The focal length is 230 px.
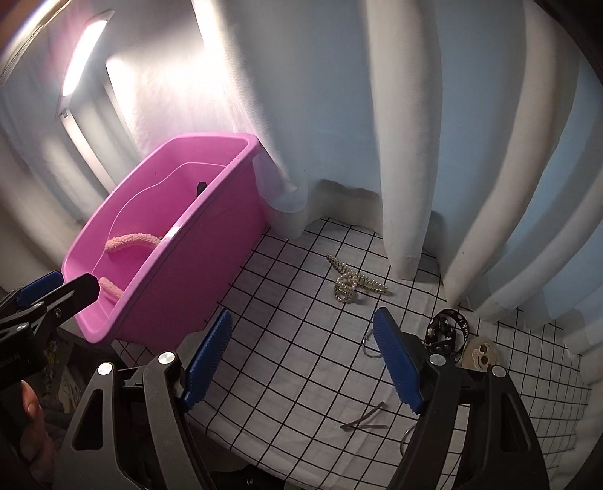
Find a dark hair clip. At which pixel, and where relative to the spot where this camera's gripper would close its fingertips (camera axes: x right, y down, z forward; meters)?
[364,415], offset (0.083, 0.183, 0.132)

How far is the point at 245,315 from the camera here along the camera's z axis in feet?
1.189

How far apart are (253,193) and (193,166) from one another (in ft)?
0.590

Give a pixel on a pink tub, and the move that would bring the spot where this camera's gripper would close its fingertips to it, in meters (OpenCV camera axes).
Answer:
(211, 241), offset (-0.127, -0.058, 0.171)

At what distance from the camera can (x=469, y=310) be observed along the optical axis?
314mm

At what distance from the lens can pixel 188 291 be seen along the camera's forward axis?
290mm

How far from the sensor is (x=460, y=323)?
30.2 centimetres

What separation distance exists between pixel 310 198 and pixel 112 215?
1.228 ft

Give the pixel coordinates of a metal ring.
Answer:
(371, 345)

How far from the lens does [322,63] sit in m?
0.214

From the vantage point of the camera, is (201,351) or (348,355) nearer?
(201,351)

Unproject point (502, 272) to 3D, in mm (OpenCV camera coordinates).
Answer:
(273, 21, 231)

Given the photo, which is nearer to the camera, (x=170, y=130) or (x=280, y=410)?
(x=280, y=410)

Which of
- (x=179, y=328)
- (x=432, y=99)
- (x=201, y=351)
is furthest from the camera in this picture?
(x=179, y=328)

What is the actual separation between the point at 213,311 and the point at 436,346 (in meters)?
0.366

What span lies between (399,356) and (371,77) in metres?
0.268

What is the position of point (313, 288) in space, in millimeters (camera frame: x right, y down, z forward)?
(16, 51, 375)

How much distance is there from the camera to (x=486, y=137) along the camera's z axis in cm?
16.1

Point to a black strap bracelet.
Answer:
(447, 332)

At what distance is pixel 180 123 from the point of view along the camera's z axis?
358 mm

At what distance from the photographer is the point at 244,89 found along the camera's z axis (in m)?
0.206
